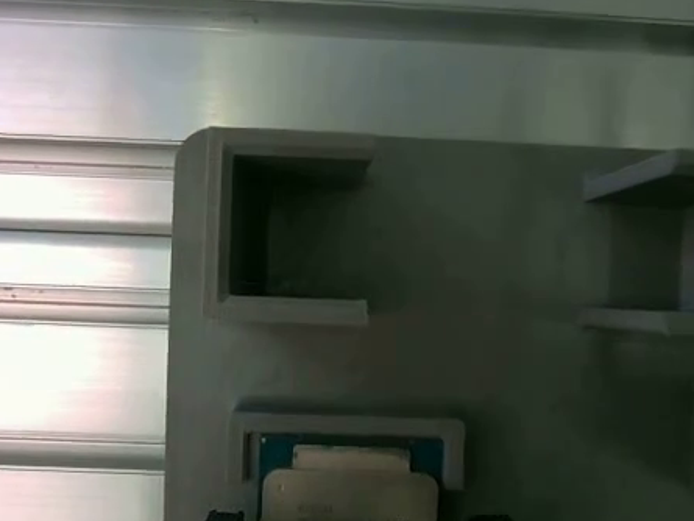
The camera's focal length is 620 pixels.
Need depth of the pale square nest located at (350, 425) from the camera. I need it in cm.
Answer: 14.8
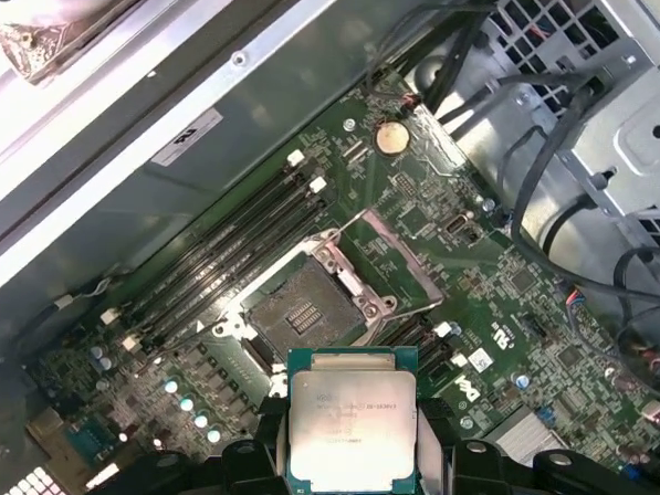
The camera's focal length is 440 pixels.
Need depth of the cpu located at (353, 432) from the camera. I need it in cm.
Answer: 14.3
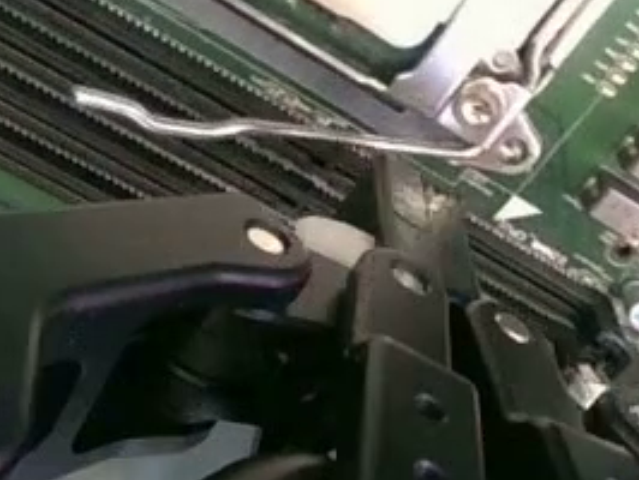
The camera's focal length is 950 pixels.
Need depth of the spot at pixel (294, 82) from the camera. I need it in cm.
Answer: 16.9
